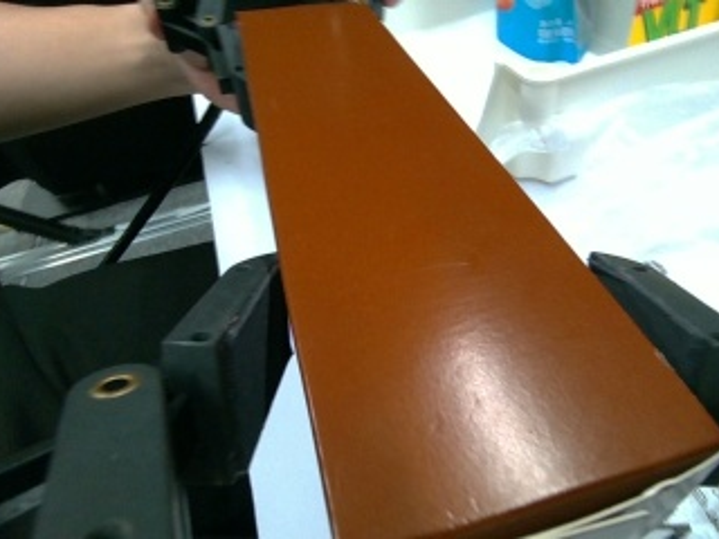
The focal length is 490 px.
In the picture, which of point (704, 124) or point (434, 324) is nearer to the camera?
point (434, 324)

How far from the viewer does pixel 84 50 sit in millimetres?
320

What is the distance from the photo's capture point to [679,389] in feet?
0.219

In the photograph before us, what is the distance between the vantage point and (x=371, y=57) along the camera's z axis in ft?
0.569

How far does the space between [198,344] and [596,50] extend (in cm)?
45.2

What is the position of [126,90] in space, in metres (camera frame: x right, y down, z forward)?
(-0.155, -0.120, 0.337)

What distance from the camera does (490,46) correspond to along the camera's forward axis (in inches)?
17.55

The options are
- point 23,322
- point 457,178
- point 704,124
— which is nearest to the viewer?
point 457,178

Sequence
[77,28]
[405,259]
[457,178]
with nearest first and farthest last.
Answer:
1. [405,259]
2. [457,178]
3. [77,28]

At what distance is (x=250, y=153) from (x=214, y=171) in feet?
0.099

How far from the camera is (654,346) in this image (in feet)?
0.255

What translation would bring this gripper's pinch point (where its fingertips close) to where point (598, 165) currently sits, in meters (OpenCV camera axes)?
(0.100, -0.057, 0.117)

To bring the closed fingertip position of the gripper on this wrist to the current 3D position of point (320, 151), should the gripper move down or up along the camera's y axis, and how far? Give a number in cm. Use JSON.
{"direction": "up", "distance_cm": 3.5}

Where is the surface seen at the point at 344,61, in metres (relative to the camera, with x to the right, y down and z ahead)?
(-0.005, -0.072, 0.170)

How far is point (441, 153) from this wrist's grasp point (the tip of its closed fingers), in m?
0.036

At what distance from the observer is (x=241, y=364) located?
0.077m

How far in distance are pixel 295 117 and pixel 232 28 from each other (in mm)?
106

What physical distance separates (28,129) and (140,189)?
1245mm

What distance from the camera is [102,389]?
0.225ft

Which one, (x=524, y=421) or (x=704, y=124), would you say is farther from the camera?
(x=704, y=124)

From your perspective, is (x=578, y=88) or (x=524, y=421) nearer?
(x=524, y=421)

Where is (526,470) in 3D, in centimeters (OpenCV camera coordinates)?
(2.1, 2.6, 6.1)

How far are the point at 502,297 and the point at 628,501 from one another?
0.113 feet

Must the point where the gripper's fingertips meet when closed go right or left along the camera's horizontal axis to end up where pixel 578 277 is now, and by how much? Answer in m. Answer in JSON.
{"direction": "right", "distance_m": 0.022}

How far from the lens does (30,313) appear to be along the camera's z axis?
0.366 m

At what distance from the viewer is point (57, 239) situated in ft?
4.573

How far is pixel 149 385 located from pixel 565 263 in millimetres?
70
